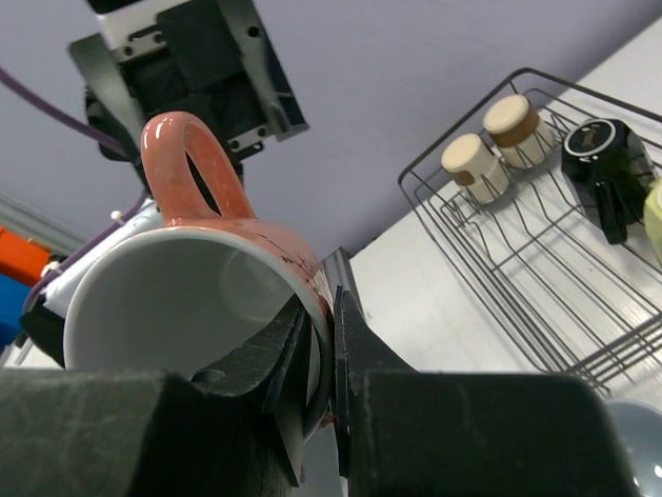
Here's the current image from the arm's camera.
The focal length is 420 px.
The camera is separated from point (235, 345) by 18.5 cm.
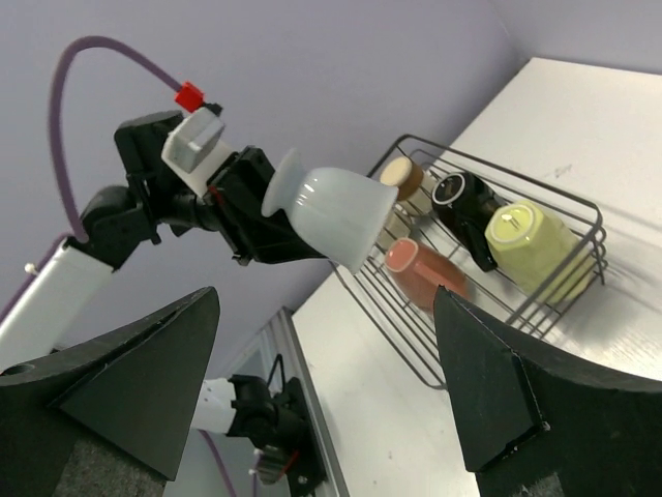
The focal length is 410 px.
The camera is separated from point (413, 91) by 76.8 cm.
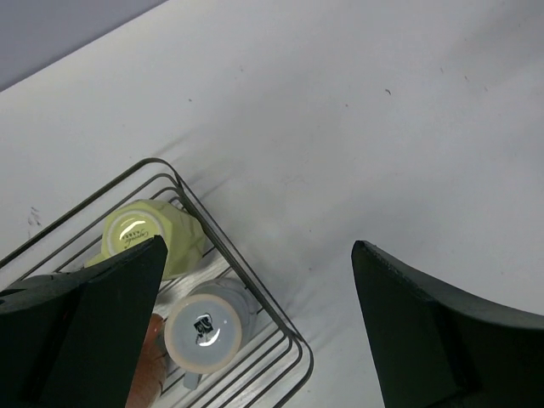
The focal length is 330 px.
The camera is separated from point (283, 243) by 41.7 cm.
